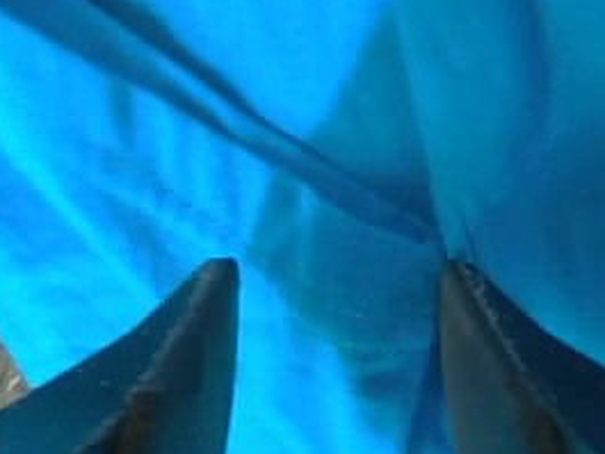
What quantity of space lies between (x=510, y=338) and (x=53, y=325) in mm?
129

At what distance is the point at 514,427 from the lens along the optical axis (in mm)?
85

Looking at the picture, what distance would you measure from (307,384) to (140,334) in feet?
0.199

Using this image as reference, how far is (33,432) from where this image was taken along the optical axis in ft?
0.268

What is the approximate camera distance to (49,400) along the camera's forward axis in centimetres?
9.1

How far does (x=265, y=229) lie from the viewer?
15.8cm

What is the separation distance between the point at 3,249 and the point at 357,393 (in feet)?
0.304

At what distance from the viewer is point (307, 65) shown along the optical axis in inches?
5.92

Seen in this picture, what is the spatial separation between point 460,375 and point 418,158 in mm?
39

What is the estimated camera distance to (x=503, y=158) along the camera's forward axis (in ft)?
0.446

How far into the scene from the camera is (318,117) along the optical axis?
0.153 metres

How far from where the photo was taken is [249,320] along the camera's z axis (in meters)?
0.166

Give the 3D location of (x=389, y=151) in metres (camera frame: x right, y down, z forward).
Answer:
(0.015, -0.013, 0.149)

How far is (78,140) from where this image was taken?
0.526 feet

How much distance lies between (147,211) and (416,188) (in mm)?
49

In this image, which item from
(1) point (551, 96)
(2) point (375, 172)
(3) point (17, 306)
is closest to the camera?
(1) point (551, 96)

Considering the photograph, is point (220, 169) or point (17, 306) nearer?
point (220, 169)

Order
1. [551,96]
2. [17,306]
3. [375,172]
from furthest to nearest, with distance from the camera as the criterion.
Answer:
1. [17,306]
2. [375,172]
3. [551,96]

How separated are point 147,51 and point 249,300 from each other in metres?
0.048

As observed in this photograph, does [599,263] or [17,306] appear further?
[17,306]

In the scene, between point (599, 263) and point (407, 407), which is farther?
point (407, 407)

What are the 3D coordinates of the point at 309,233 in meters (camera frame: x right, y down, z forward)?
(0.001, 0.001, 0.155)

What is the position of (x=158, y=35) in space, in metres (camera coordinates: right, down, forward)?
(-0.026, -0.035, 0.161)
